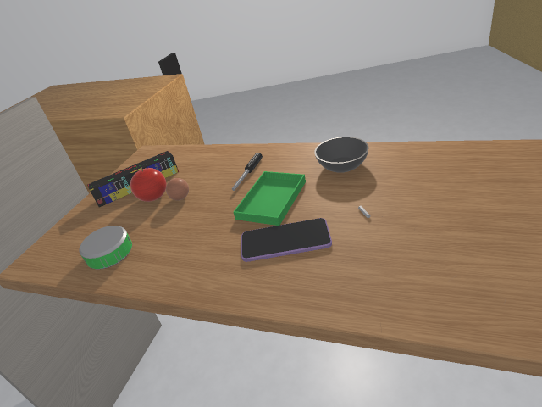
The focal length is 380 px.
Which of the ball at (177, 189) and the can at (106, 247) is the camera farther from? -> the ball
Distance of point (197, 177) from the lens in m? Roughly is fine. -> around 0.88 metres
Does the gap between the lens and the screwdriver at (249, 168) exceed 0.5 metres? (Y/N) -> Y
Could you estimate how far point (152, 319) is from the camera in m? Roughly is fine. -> around 1.66 metres
